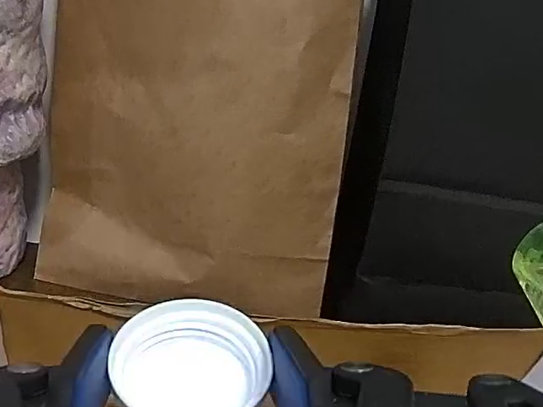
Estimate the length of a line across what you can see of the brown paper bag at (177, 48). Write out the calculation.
Physical span ~ 20.1 cm
Opposite edges: (56, 35), (351, 69)
Span in the image = sqrt((351 - 56)**2 + (69 - 35)**2) = 297 px
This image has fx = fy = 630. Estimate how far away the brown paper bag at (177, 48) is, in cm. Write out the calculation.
Depth = focal length * physical span / span in the image = 630 * 20.1 / 297 = 42.6 cm
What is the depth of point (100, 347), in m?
0.13
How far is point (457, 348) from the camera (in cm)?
32.1
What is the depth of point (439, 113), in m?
0.34
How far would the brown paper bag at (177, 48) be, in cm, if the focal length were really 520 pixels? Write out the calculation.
Depth = focal length * physical span / span in the image = 520 * 20.1 / 297 = 35.2 cm
